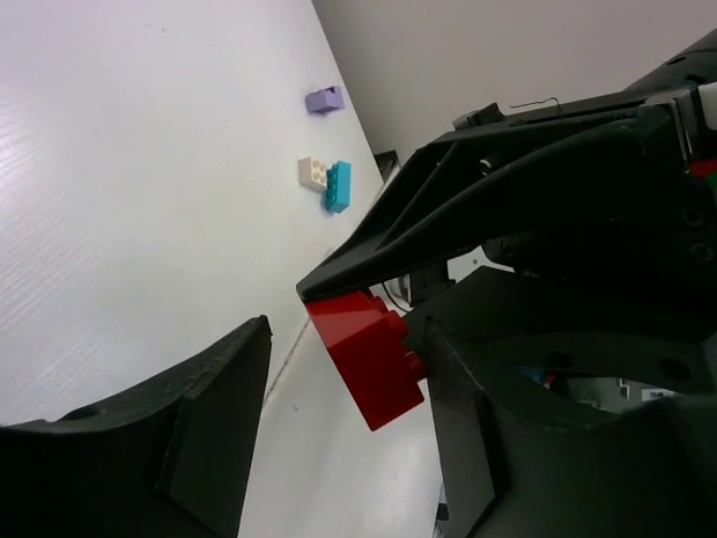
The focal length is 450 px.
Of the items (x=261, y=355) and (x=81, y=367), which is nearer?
(x=261, y=355)

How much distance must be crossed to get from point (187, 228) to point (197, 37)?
0.20 meters

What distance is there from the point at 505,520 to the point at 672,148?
0.09 meters

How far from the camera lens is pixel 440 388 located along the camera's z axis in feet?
0.39

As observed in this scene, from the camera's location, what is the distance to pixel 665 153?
97mm

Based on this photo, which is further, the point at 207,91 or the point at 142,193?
the point at 207,91

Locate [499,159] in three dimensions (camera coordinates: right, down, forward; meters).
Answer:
(0.046, -0.036, 0.148)

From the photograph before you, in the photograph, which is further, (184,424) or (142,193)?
(142,193)

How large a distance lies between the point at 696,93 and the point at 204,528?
0.474ft

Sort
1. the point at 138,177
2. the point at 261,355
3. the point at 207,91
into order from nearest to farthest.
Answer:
the point at 261,355
the point at 138,177
the point at 207,91

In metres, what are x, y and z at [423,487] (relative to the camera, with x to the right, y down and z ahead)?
(0.115, 0.383, 0.787)

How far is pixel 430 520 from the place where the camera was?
794 mm

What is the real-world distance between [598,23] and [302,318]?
58.2 centimetres

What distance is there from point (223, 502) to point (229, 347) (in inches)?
1.38

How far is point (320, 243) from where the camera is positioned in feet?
1.98

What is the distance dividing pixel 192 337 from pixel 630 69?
70.0 centimetres

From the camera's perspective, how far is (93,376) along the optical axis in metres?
0.32

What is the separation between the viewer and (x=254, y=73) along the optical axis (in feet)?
1.71

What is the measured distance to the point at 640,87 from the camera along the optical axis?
5.27 inches

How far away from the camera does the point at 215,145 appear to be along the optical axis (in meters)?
0.45

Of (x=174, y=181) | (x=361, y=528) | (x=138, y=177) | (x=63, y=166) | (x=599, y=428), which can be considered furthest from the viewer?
(x=361, y=528)

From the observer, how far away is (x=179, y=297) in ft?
1.28

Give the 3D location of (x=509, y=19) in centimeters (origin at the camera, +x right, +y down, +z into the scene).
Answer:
(22.3, -36.9, 66.2)
